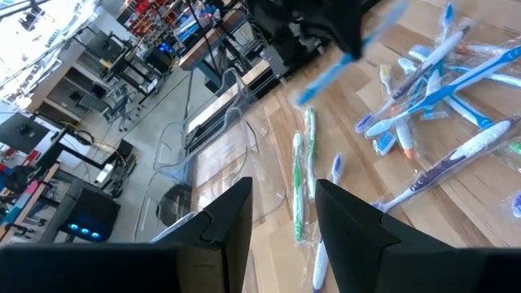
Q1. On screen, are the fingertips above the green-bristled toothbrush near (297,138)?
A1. No.

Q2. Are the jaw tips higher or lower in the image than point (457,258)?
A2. In the image, the jaw tips appear higher than point (457,258).

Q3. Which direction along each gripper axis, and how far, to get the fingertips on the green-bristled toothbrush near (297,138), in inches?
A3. Go 1.9 inches to the right, 3.2 inches down and 13.1 inches forward.

